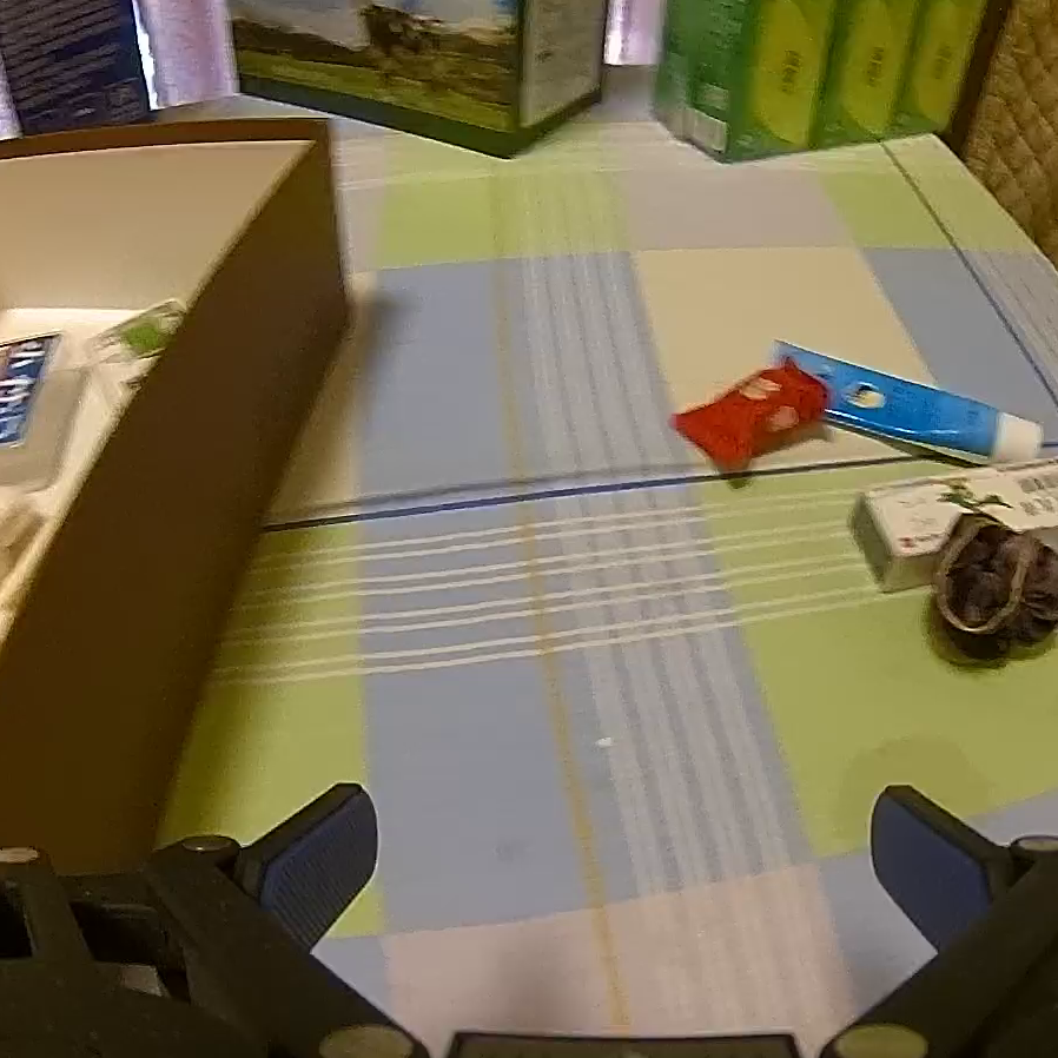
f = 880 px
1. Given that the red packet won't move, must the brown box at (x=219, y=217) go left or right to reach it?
right
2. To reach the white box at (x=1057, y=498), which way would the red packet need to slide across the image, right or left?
right
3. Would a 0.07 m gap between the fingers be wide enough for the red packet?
yes
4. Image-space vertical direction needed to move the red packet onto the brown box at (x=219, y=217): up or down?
up
